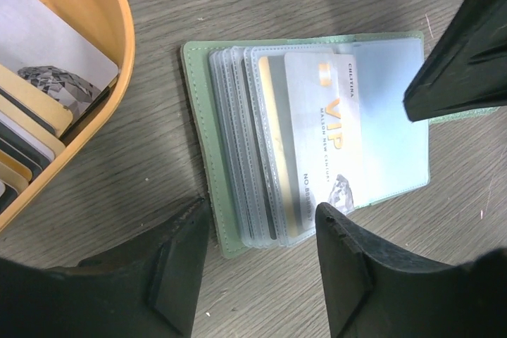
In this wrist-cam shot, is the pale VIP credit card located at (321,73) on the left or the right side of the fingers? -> Right.
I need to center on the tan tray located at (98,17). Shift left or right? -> Left.
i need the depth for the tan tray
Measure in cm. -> 11.3cm.
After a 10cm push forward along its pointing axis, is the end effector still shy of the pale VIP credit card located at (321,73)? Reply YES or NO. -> NO.
